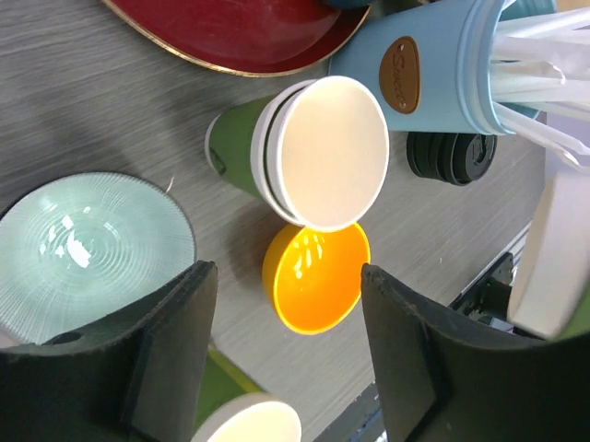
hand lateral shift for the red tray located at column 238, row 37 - Left 1.6in.
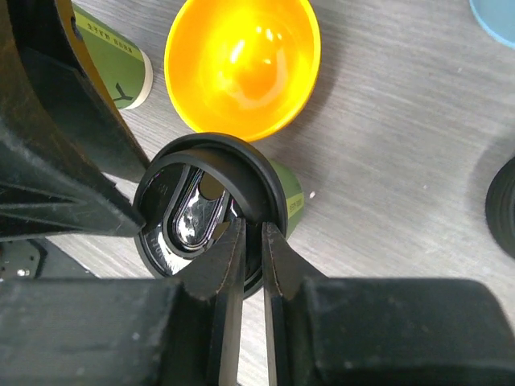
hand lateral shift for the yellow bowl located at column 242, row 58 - Left 0.4in.
